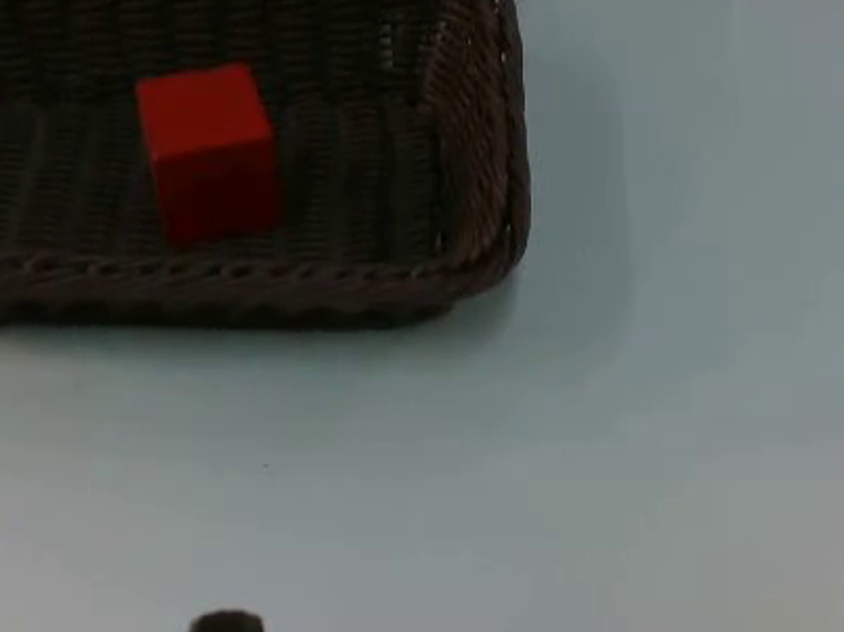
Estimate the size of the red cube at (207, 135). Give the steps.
Real span ≈ 6.8 cm
Endpoints: (197, 72), (224, 236)
Span in pixels = sqrt((224 - 197)^2 + (236 - 72)^2) = 166 px
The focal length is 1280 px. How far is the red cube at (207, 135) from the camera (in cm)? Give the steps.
Distance from the camera = focal length * real span / span in pixels = 1280 * 6.8 / 166 = 52.4 cm
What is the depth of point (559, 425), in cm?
47.7
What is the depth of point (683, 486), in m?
0.46
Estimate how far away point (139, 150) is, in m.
0.58
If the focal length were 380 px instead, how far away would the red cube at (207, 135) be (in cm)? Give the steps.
Distance from the camera = focal length * real span / span in pixels = 380 * 6.8 / 166 = 15.6 cm
